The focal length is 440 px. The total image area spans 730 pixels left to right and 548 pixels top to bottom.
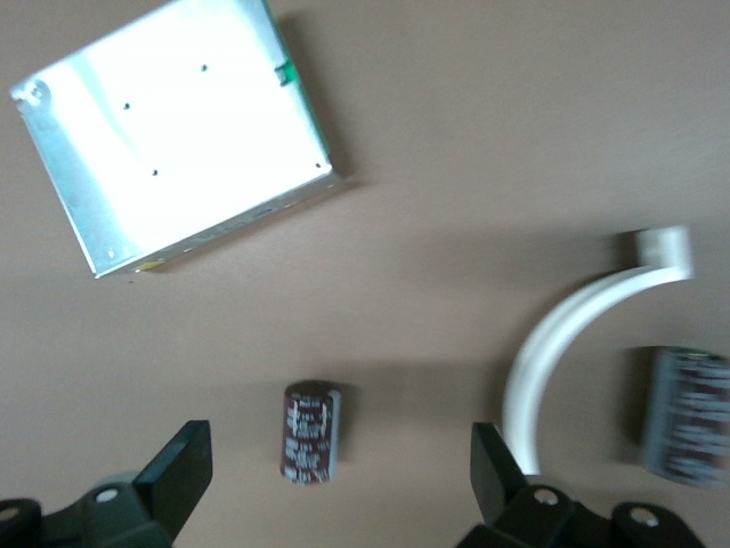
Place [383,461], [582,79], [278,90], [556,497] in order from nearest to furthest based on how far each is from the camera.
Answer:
[556,497] < [278,90] < [582,79] < [383,461]

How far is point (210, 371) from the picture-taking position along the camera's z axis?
0.841 ft

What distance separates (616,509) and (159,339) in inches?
9.42

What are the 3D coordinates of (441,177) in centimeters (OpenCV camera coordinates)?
(3.9, -5.3, 23.2)

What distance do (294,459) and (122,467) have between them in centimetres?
12.2

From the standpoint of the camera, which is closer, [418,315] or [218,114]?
[218,114]

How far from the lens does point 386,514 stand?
25.5cm

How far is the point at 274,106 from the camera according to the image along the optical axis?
0.200 m

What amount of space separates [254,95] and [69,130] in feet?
0.306

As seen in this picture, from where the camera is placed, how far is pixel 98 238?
0.215 metres

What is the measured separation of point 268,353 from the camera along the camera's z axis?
0.826 feet

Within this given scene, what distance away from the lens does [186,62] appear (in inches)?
7.91

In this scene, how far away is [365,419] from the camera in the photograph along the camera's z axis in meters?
0.250

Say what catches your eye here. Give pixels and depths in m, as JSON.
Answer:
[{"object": "small dark brown capacitor", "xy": [310, 432], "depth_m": 0.226}]

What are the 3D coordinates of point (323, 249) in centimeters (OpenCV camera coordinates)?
(-2.5, -1.6, 24.2)

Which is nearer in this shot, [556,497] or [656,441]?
[556,497]

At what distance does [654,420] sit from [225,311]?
23.3 cm

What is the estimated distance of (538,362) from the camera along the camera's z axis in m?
0.215
